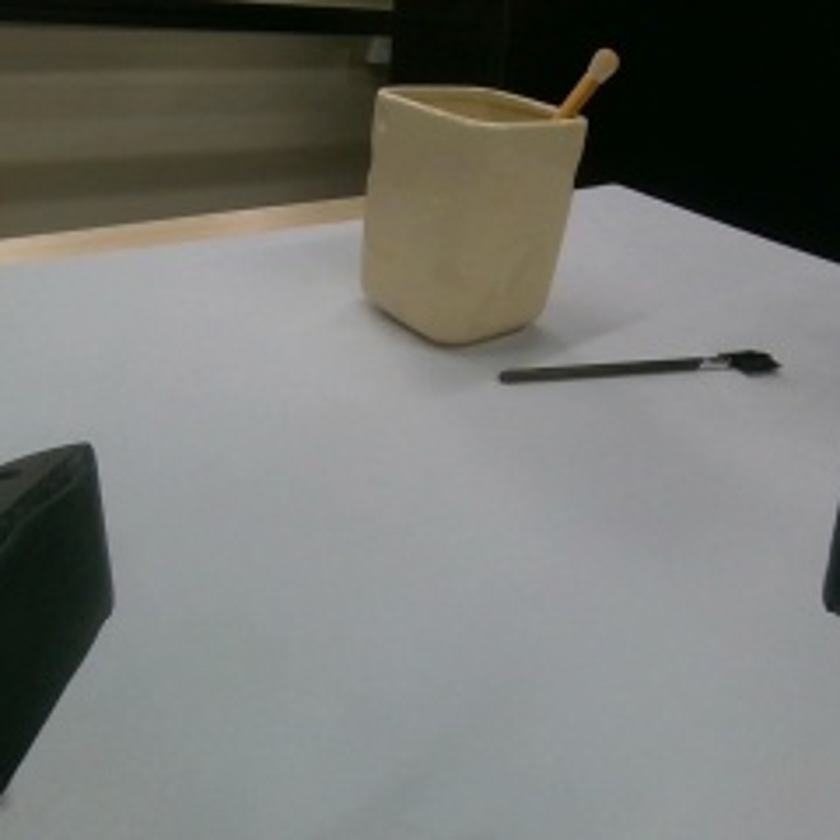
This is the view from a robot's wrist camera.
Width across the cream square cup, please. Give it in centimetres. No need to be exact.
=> 10
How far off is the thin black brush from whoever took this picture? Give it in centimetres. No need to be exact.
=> 38
